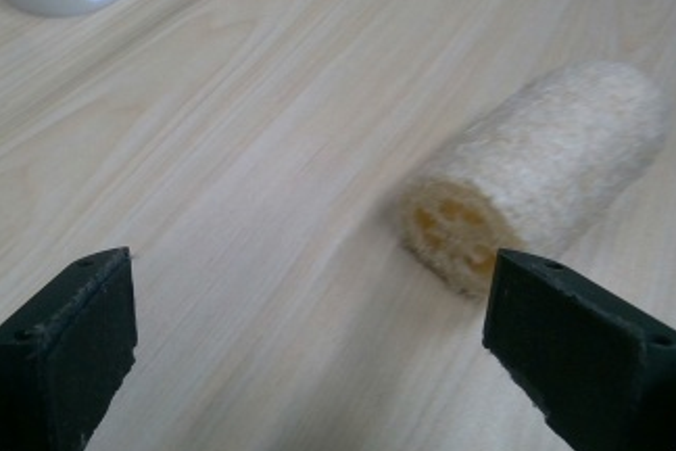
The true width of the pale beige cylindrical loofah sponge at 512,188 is 4.6 cm.
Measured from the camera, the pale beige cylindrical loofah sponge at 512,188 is 12.0 cm away.
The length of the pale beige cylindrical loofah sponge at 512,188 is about 9.0 cm.
